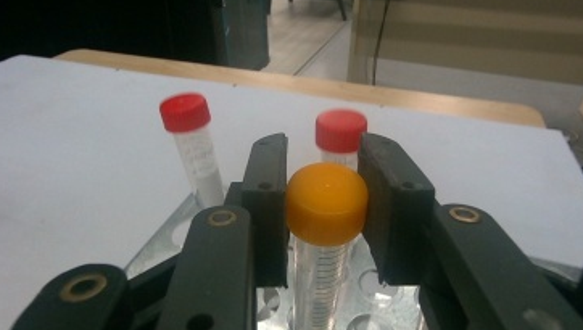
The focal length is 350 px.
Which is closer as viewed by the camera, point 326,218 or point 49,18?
point 326,218

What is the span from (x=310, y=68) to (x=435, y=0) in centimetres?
112.8

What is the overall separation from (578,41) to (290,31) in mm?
2293

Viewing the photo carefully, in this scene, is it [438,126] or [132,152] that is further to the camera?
[438,126]

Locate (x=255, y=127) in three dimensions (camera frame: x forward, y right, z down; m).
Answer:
(0.399, -0.041, -0.042)

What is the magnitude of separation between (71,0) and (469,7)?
149.3cm

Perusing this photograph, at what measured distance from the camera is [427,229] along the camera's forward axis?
76mm

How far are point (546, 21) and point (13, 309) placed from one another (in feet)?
5.321

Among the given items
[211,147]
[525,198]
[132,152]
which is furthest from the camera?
[132,152]

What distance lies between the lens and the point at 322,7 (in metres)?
3.908

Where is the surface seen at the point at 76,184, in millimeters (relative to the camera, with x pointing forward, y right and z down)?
(322, -197, 18)

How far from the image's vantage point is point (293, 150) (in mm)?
361

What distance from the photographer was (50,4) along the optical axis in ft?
3.998

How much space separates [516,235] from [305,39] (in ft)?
9.486

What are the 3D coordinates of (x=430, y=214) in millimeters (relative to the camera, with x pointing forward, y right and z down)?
(75, 30, 11)

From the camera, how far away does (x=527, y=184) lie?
0.314 meters

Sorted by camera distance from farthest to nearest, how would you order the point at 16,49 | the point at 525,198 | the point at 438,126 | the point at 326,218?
the point at 16,49 → the point at 438,126 → the point at 525,198 → the point at 326,218

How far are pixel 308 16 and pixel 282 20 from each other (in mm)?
299

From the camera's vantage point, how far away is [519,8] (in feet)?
4.137

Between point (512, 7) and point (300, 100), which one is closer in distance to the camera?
point (300, 100)

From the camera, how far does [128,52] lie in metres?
1.490

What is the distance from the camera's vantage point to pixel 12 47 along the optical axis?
43.71 inches

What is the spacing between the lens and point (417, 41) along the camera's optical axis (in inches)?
57.52
